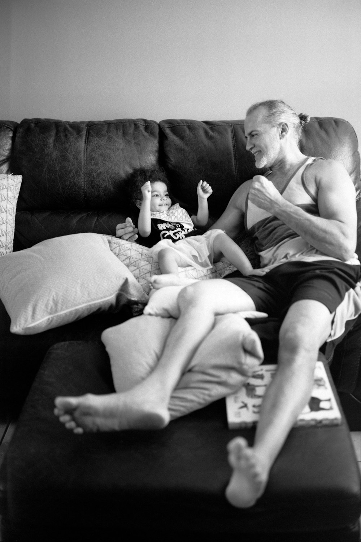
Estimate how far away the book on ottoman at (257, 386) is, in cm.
119.0
